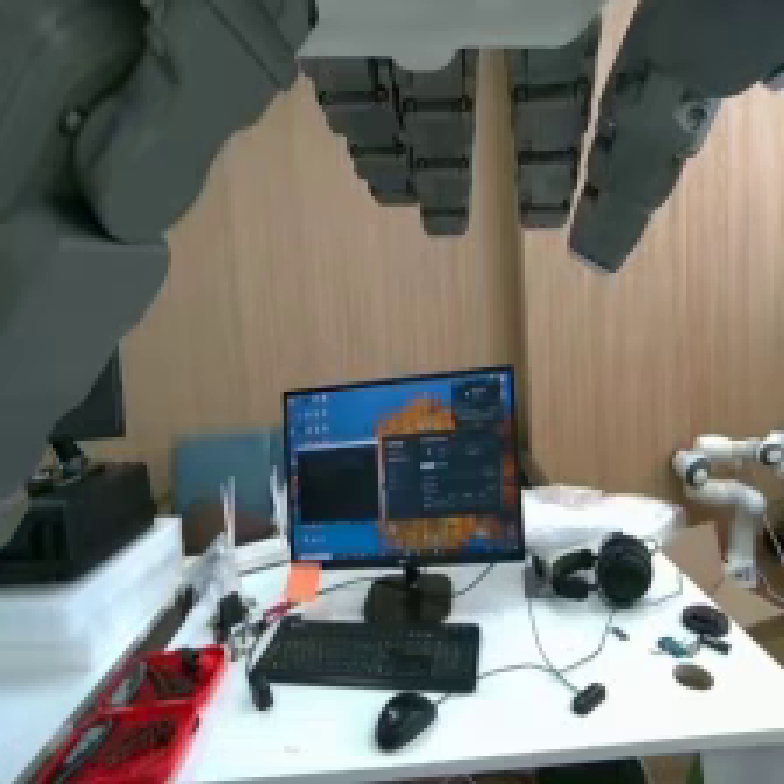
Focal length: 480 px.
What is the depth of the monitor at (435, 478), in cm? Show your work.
Actual span ≈ 53.7 cm
Opposite edges: (288, 488), (518, 473)
Span in pixels = √((518 − 288)² + (488 − 473)²) = 230 px
Distance = focal length × actual span ÷ span in pixels = 480 × 53.7 ÷ 230 = 112.1 cm
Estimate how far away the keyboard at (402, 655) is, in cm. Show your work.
Actual span ≈ 43.2 cm
Opposite edges: (268, 650), (478, 659)
Span in pixels = √((478 − 268)² + (659 − 650)²) = 210 px
Distance = focal length × actual span ÷ span in pixels = 480 × 43.2 ÷ 210 = 98.7 cm
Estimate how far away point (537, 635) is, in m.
0.963
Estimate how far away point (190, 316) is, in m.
2.816
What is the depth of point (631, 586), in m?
0.994
